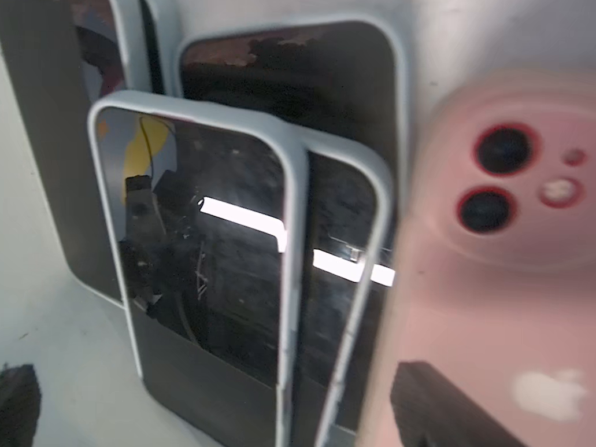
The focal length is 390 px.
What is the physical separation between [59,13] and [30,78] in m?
0.032

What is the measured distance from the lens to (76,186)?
148mm

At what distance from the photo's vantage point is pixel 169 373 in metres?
0.171

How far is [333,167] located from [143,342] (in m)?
0.118

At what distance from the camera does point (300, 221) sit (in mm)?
107

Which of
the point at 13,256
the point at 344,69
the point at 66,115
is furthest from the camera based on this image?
the point at 13,256

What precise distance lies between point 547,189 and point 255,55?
0.242 feet

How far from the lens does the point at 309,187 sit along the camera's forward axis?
0.104m

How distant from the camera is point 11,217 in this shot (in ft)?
0.493

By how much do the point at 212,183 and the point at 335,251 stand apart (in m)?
0.038

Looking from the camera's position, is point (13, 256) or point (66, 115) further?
point (13, 256)

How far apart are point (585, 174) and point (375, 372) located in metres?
0.076

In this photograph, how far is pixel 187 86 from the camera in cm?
12.1

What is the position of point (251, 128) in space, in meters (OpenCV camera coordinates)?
(-0.012, -0.023, 0.097)

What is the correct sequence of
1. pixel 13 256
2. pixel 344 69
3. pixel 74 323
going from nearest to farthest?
pixel 344 69
pixel 13 256
pixel 74 323

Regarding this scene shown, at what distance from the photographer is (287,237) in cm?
11.0

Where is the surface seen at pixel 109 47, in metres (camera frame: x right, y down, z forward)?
(-0.057, -0.050, 0.106)

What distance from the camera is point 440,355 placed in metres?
0.118

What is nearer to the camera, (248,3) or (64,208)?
(248,3)

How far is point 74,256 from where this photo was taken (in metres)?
0.174

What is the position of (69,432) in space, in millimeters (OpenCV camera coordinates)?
(-104, 89, 168)

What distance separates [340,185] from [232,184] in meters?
0.029

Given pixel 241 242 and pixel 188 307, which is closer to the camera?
pixel 241 242
